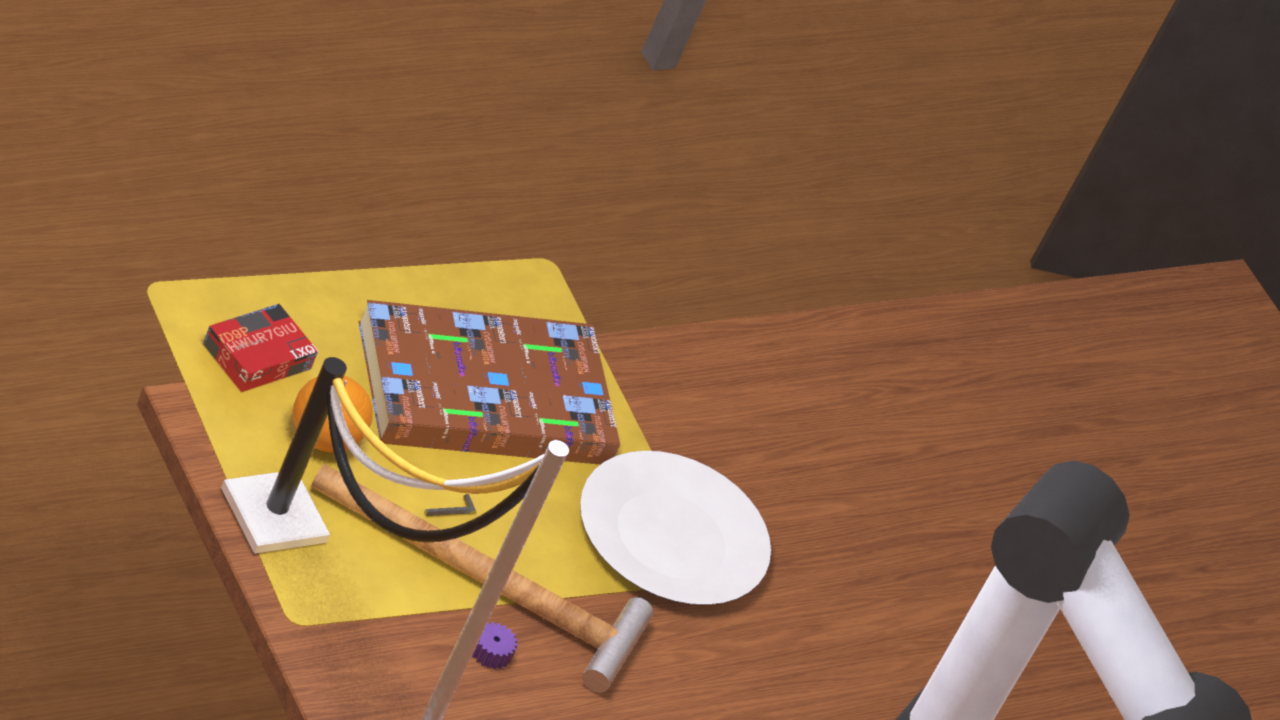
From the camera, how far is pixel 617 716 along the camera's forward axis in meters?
3.850

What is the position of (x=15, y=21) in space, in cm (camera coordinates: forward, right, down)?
(516.1, -76.4, -41.4)

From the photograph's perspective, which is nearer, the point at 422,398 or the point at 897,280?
the point at 422,398

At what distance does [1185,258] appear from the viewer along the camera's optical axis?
5481 mm

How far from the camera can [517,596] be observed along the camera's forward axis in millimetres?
3889

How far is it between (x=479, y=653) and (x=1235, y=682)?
0.802m

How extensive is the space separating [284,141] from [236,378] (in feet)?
4.048

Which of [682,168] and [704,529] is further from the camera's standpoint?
[682,168]

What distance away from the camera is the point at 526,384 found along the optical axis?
4066 mm

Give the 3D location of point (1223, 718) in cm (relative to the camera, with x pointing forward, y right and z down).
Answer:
(353.1, 48.8, 30.0)

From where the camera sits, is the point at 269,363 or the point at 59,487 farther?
the point at 59,487

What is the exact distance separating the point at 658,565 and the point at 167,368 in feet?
3.374

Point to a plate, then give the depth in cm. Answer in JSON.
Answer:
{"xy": [675, 527], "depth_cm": 403.7}

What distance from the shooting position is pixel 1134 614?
11.635 ft

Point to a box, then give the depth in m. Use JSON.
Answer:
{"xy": [260, 347], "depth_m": 3.985}

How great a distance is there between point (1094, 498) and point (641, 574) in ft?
1.827

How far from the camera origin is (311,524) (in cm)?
386.6

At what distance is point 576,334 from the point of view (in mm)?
4139

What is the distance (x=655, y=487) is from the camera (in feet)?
13.331
